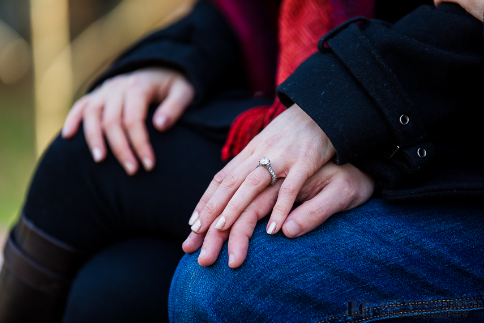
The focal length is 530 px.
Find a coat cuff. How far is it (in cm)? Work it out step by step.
Position in the image: (337, 106)
Edges: (300, 66), (389, 153)
Apparent size = √((389 − 300)² + (153 − 66)²) = 124 px
Real size ≈ 12.5 cm
Distance = focal length × real size / apparent size = 530 × 12.5 / 124 = 53.4 cm
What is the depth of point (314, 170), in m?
0.543
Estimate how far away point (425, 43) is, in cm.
54.2
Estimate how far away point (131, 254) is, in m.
0.672
